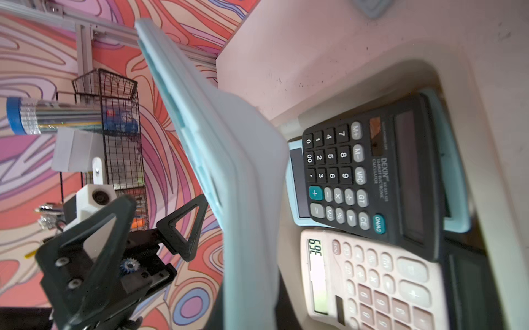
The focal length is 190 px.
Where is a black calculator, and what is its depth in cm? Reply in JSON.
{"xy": [375, 195], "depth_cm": 17.8}
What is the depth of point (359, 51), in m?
0.29
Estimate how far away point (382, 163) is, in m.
0.17
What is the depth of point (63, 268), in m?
0.14
